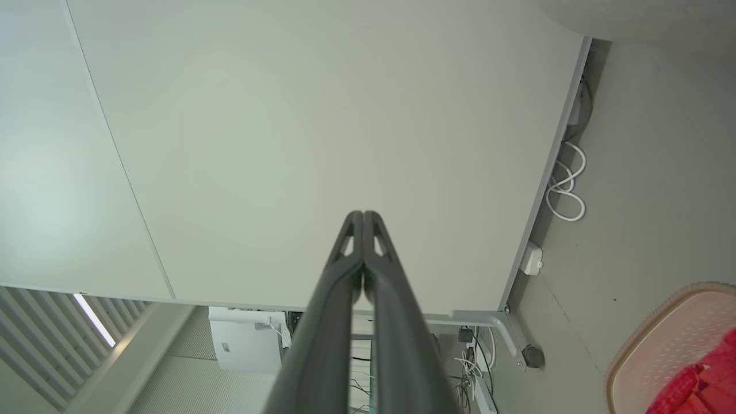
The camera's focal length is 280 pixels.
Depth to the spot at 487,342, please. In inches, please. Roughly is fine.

About 50 inches from the camera.

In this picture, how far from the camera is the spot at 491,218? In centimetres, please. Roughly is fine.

Approximately 81 centimetres.

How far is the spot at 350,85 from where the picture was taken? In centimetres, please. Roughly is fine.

Around 65 centimetres.

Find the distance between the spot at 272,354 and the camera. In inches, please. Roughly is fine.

The camera is 56 inches from the spot at 272,354.

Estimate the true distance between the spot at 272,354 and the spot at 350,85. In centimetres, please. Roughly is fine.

Straight line: 136 centimetres.

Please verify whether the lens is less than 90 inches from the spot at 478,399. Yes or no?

Yes

